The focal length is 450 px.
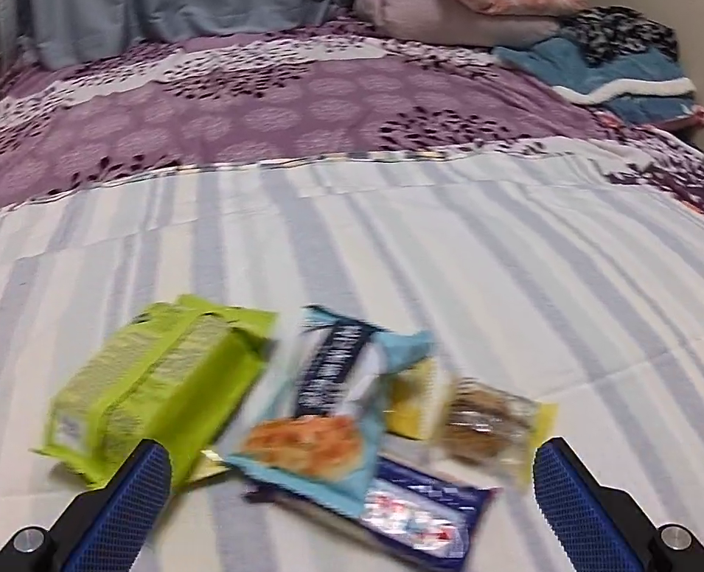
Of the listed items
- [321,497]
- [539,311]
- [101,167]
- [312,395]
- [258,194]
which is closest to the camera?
[321,497]

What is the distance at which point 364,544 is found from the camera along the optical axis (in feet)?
0.64

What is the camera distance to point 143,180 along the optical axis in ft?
1.89

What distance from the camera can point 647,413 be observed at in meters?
0.25

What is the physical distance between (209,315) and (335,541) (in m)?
0.14

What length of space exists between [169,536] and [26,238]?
0.45 metres

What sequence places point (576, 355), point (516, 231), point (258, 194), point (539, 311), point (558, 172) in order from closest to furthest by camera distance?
point (576, 355) → point (539, 311) → point (516, 231) → point (258, 194) → point (558, 172)

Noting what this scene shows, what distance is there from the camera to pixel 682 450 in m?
0.23

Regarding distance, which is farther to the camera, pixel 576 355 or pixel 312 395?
pixel 576 355

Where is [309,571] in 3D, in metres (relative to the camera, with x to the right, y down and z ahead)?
(-0.020, 0.135, 0.184)

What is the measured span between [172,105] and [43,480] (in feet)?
2.51

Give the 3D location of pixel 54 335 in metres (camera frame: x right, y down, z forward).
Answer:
(-0.227, 0.034, 0.292)

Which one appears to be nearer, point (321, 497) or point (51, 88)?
point (321, 497)

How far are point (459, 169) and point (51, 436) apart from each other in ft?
1.98

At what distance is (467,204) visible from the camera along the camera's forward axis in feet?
1.49

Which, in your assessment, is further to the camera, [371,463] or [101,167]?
[101,167]

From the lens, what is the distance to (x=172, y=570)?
0.18m

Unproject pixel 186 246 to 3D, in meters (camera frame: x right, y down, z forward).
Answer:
(-0.146, -0.036, 0.383)

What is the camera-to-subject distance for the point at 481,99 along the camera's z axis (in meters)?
0.90

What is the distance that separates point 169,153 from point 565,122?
790 millimetres

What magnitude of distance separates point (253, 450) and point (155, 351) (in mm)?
74

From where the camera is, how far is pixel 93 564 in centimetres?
6.3

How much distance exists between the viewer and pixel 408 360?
0.23 meters
